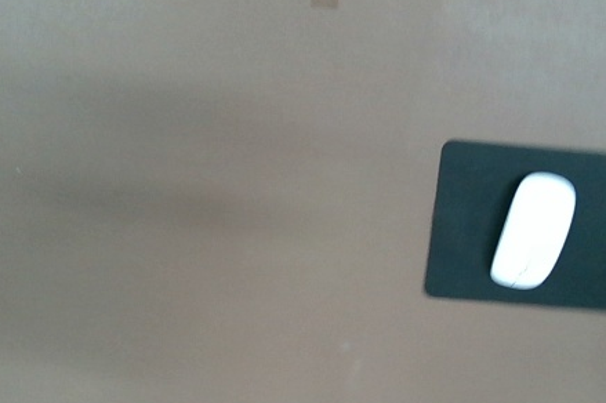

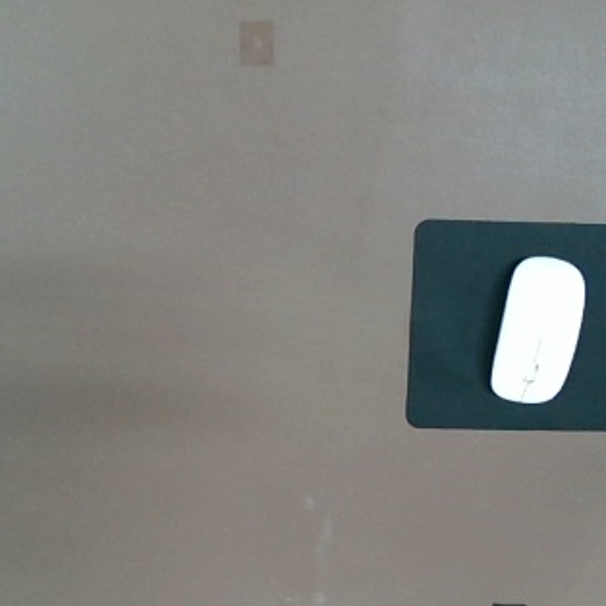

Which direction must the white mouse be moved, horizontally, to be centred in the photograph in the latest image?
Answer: left
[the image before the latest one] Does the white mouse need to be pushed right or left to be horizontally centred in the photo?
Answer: left
